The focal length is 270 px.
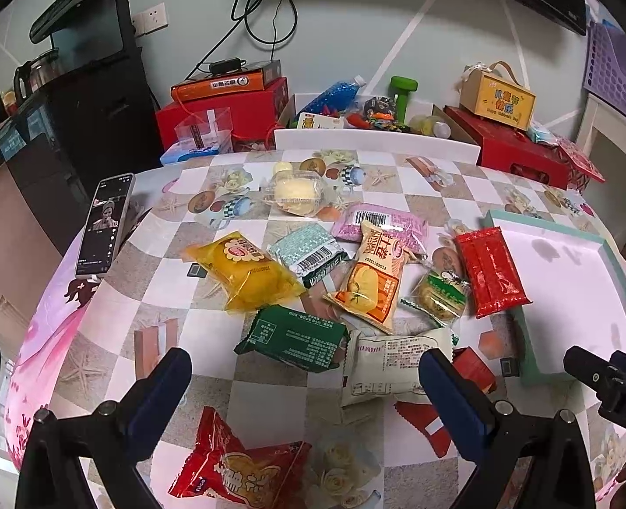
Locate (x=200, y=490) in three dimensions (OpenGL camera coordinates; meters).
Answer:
(-0.066, -0.139, -0.102)

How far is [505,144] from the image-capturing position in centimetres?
46.3

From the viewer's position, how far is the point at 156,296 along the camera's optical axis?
0.25 meters

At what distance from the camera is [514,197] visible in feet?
1.22

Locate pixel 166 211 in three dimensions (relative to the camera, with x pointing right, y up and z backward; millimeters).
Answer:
(-209, 65, -343)

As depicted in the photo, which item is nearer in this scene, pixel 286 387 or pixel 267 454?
pixel 267 454

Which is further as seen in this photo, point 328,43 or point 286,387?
point 328,43

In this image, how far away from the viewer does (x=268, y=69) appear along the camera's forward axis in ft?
1.68

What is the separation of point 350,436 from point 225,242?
0.20 meters

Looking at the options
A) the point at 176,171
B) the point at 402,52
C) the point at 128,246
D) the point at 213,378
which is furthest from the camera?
the point at 402,52

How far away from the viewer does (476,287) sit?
0.23m

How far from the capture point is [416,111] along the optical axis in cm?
66.0

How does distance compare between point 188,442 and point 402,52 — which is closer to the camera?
point 188,442

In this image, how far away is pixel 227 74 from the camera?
48.6 centimetres

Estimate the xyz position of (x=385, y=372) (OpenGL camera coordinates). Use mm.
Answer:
(53, -84, -176)

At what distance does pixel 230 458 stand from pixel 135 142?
658 millimetres

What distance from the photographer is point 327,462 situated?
152mm

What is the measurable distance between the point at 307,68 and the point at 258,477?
815mm

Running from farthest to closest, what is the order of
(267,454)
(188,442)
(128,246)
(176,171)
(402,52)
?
(402,52)
(176,171)
(128,246)
(188,442)
(267,454)

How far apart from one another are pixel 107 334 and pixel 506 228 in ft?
1.67

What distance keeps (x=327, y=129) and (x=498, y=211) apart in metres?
0.31

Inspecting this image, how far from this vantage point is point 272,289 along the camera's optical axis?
0.740 feet

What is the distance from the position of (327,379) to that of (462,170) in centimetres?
41.7
